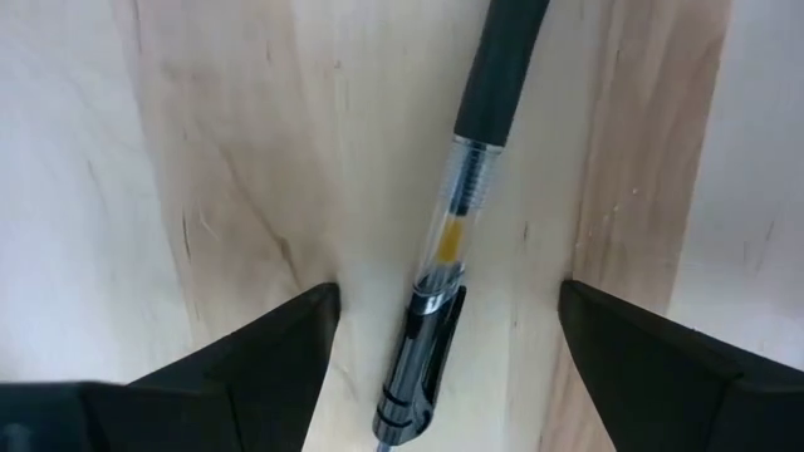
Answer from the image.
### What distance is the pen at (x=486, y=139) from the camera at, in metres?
about 0.083 m

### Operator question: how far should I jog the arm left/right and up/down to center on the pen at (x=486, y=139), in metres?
0.006 m to the right, then 0.044 m up

